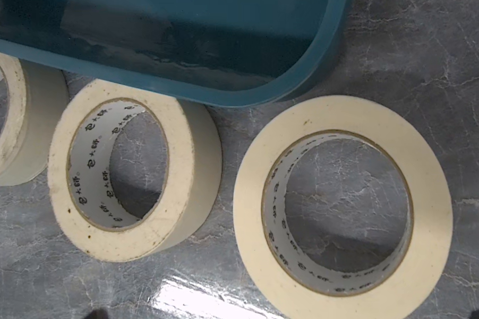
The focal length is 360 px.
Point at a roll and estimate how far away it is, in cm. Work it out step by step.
Pixel: (353, 303)
Opposite edges: (233, 215), (452, 215)
Size in the image = 452 − 233 = 219 px
True size ≈ 11.4 cm
Depth = focal length × true size / size in the image = 360 × 11.4 / 219 = 18.7 cm
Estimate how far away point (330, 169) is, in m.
0.226
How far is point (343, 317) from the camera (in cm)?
18.1
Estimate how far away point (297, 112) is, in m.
0.198
